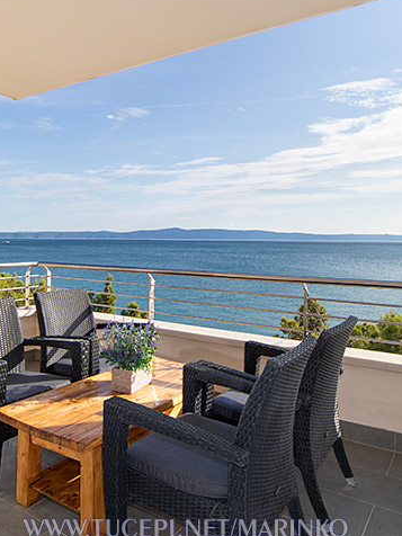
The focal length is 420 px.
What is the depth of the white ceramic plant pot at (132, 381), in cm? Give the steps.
Endpoints: (111, 379), (151, 380)
Real span ≈ 22.4 cm
Span in pixels = √((151 - 111)² + (380 - 379)²) = 40 px
Distance = focal length · real span / span in pixels = 420 · 22.4 / 40 = 235.2 cm
